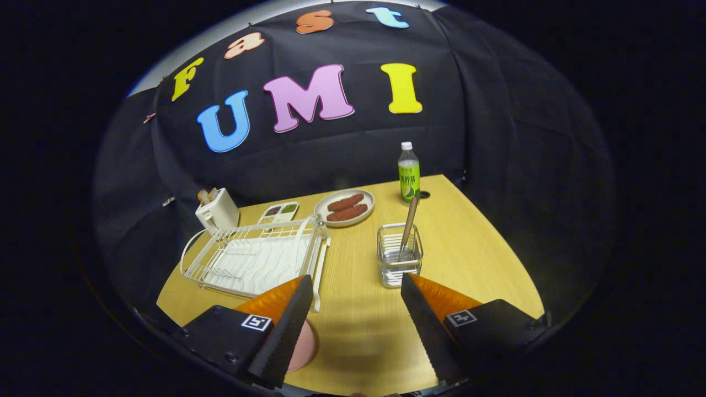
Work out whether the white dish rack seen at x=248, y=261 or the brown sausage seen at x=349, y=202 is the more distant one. I think the brown sausage.
